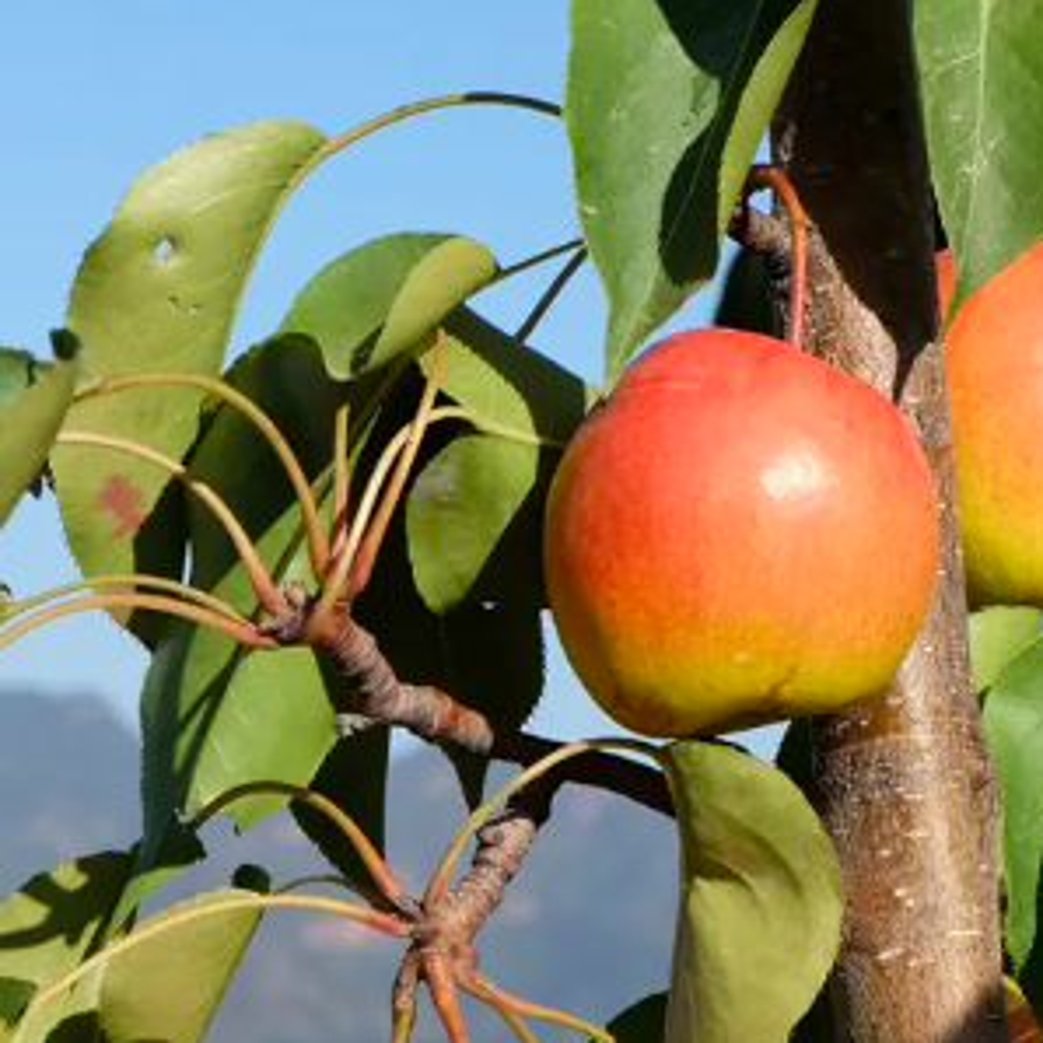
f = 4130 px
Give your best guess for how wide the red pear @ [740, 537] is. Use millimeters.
About 74 millimeters.
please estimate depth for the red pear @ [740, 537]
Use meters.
About 0.729 meters.
